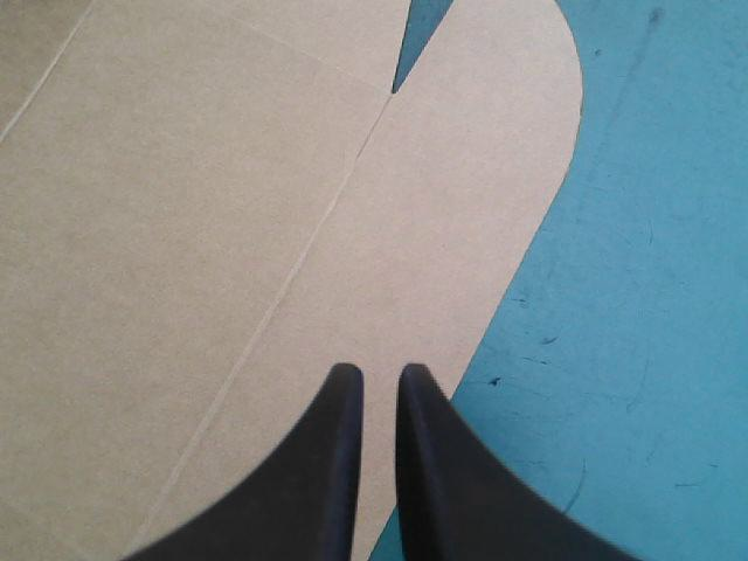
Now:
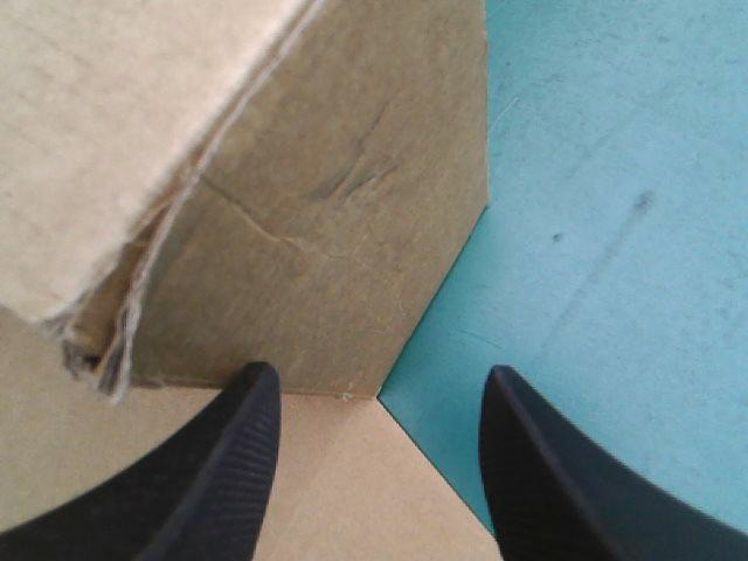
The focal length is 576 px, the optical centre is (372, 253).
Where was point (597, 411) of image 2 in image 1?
[656, 173]
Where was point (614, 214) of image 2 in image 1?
[636, 28]
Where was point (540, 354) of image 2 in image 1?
[603, 141]
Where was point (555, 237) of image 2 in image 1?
[596, 53]
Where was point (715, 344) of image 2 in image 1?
[729, 107]
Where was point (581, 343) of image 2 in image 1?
[633, 126]
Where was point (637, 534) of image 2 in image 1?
on the gripper
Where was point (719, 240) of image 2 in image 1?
[715, 34]
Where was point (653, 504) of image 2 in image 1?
on the gripper
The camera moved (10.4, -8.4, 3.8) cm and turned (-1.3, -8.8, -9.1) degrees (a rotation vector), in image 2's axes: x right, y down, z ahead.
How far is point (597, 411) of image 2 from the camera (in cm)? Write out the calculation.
In image 1: (656, 173)
Lens distortion: small
Without the rotation = (656, 173) rotated by (1.3, 8.8, 9.1) degrees = (788, 209)
Shift in y = 209 - 411 = -202 px
Pixels from centre = 209 - 253 = -44 px
Depth = (focal length * move down - pixels from centre * move ahead) / shift = (576 * (-8.4) - (-44) * 3.8) / (-202) = (-4838.4 - (-167.2)) / (-202) = -4671.2 / (-202) = 23.1 cm
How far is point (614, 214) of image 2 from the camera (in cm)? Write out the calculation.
In image 1: (636, 28)
Lens distortion: small
Without the rotation = (636, 28) rotated by (1.3, 8.8, 9.1) degrees = (793, 48)
Shift in x = 793 - 614 = 179 px
Pixels from centre = 793 - 372 = 421 px
Depth = (focal length * move right - pixels from centre * move ahead) / shift = (576 * 10.4 - 421 * 3.8) / 179 = (5990.4 - 1599.8) / 179 = 4390.6 / 179 = 24.5 cm
